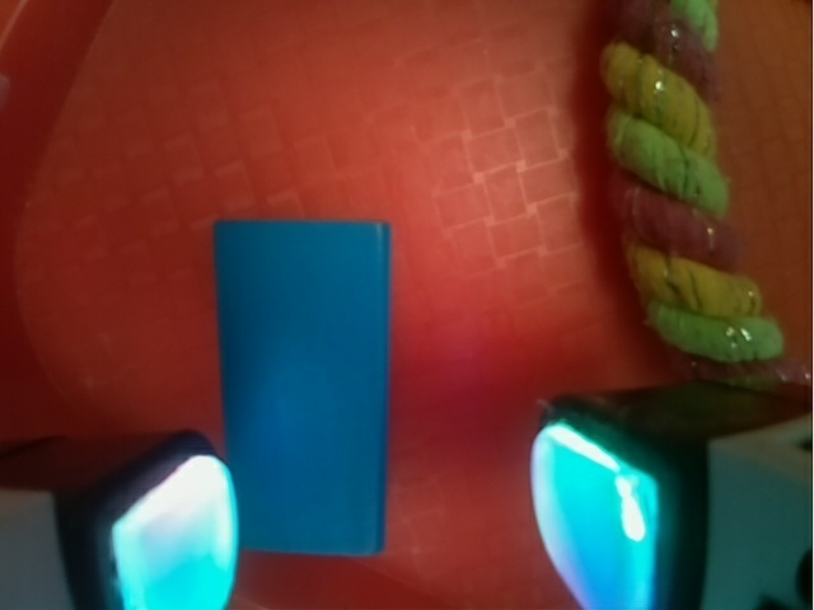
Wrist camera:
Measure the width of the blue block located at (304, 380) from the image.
3.0 centimeters
